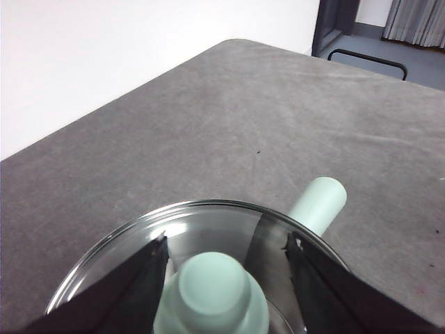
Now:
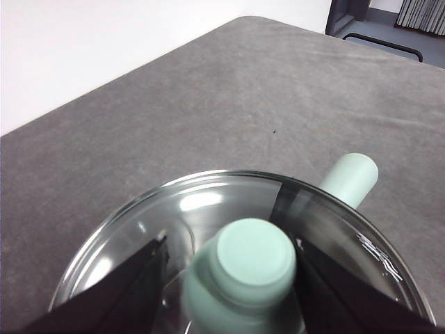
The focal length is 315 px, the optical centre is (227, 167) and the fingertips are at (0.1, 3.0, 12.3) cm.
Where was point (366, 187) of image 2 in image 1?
[333, 210]
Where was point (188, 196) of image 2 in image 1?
[166, 226]
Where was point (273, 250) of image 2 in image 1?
[227, 282]
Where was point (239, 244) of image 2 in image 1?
[197, 277]
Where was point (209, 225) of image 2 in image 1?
[187, 252]
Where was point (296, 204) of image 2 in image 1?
[269, 231]
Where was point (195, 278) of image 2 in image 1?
[162, 308]
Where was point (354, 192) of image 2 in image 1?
[321, 215]
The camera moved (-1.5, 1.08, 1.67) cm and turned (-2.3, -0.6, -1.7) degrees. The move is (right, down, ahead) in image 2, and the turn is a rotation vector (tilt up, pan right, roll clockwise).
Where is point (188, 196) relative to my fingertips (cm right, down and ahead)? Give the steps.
Match in image 1: (166, 226)
Lens distortion: small
Corrected for the turn = (166, 226) rotated by (2.3, 0.6, 1.7) degrees = (168, 211)
Disparity in x = 168 - 188 = -20 px
Pixels from centre = 168 - 227 = -59 px
Depth = (focal length × move right - pixels from centre × move ahead) / disparity = (315 × (-1.5) - (-59) × 1.67) / (-20) = (-472.5 - (-98.53)) / (-20) = -373.97 / (-20) = 18.7 cm
Right of the camera = (x - centre x) × depth / focal length = (188 - 227) × 18.7 / 315 = -2.3 cm
Down from the camera = (y - centre y) × depth / focal length = (196 - 167) × 18.7 / 315 = 1.7 cm
From the fingertips = (right, down, depth) - fingertips = (-2.3, 1.7, 18.7) - (0.1, 3.0, 12.3) = (-2.4, -1.3, 6.4) cm
Would the fingertips close on that exact spot? no
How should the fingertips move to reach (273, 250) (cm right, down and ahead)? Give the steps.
Match in image 1: (227, 282)
Lens distortion: small
Corrected for the turn = (227, 282) rotated by (2.3, 0.6, 1.7) degrees = (227, 268)
Disparity in x = 227 - 273 = -46 px
Pixels from centre = 227 - 227 = 0 px
Depth = (focal length × move right - pixels from centre × move ahead) / disparity = (315 × (-1.5) - 0 × 1.67) / (-46) = (-472.5 - 0) / (-46) = -472.5 / (-46) = 10.3 cm
Right of the camera = (x - centre x) × depth / focal length = (273 - 227) × 10.3 / 315 = 1.5 cm
Down from the camera = (y - centre y) × depth / focal length = (250 - 167) × 10.3 / 315 = 2.7 cm
From the fingertips = (right, down, depth) - fingertips = (1.5, 2.7, 10.3) - (0.1, 3.0, 12.3) = (1.4, -0.3, -2.0) cm
Would the fingertips close on that exact spot? yes
